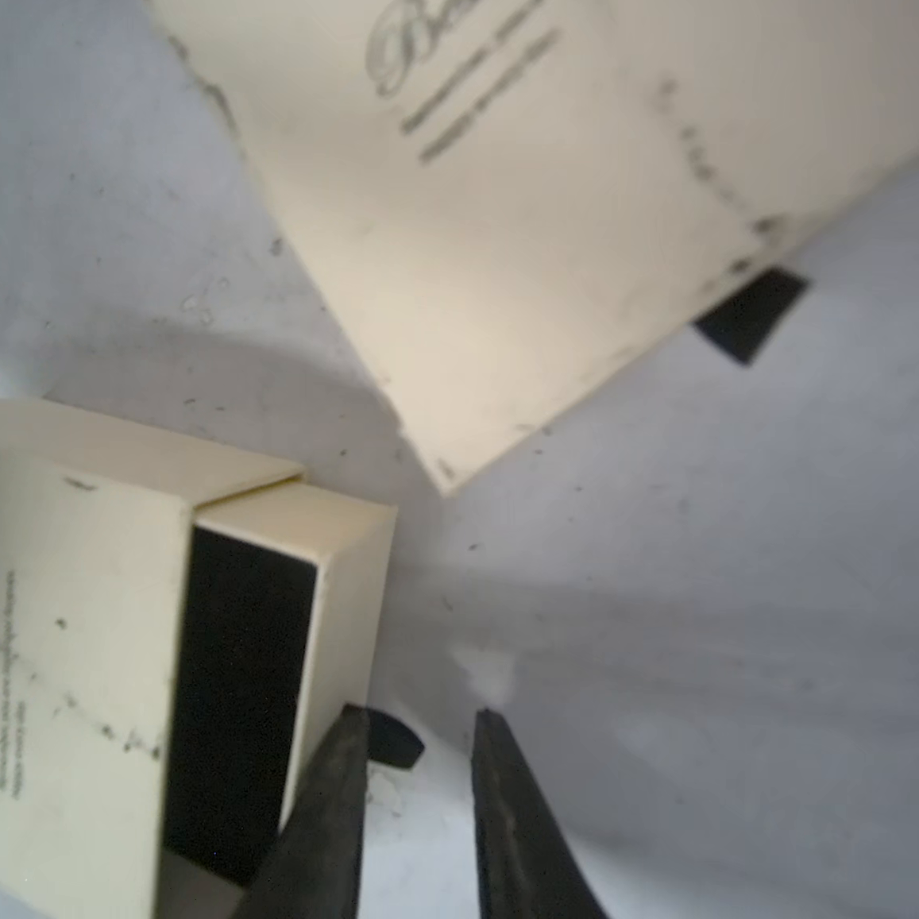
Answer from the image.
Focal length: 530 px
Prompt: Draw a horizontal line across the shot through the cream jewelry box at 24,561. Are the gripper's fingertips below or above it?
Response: below

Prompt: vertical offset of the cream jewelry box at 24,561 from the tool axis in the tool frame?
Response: up 0.030 m

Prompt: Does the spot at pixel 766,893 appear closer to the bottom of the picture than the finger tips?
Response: yes

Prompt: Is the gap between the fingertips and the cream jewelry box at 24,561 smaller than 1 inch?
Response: no

